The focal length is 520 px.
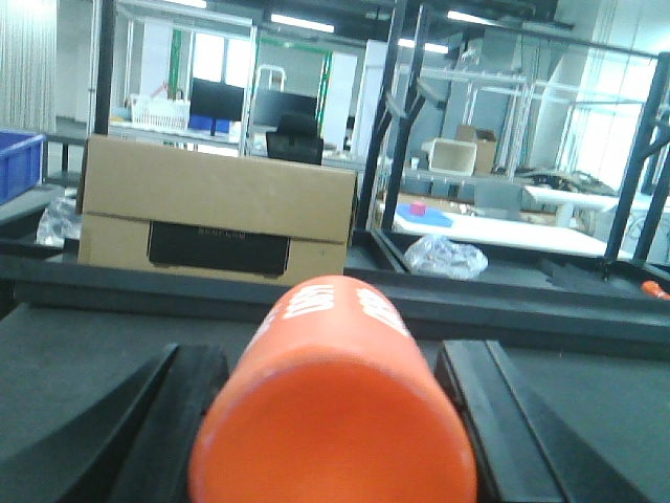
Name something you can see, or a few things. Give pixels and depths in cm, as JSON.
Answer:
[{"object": "orange cylinder", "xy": [335, 451], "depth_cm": 8.0}]

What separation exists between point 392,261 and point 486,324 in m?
0.562

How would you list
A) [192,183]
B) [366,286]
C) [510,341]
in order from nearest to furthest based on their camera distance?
[366,286]
[192,183]
[510,341]

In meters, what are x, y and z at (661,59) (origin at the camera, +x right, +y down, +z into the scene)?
(1.193, -0.599, 1.839)

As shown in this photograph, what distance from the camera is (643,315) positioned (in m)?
1.259

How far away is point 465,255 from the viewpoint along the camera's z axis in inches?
64.89

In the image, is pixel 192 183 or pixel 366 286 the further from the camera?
pixel 192 183

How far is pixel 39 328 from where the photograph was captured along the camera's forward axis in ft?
2.616

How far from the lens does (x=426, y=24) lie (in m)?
1.791

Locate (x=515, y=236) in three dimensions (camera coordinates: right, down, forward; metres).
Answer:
(0.802, 0.032, 2.168)

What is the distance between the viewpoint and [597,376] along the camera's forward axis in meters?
0.917

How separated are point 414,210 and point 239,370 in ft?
7.300

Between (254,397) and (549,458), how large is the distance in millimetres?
43

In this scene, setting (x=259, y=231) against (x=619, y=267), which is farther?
(x=619, y=267)

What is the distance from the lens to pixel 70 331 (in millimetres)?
799

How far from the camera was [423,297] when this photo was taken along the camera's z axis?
44.63 inches

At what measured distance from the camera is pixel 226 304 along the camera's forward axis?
900 millimetres
